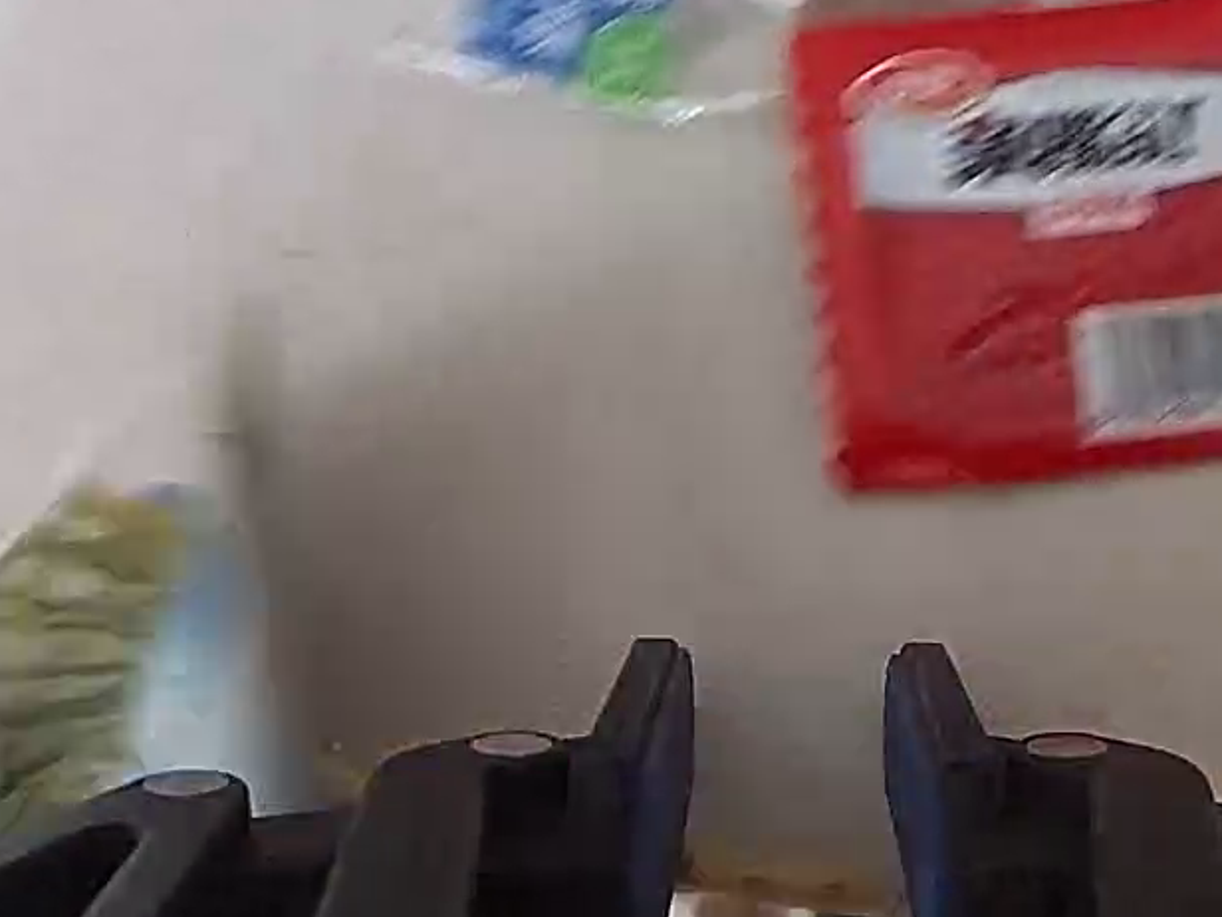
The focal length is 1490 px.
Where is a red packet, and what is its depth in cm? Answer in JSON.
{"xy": [1094, 233], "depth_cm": 17.3}
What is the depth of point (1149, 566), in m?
0.165
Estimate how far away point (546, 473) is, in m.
0.183
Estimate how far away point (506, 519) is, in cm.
18.1
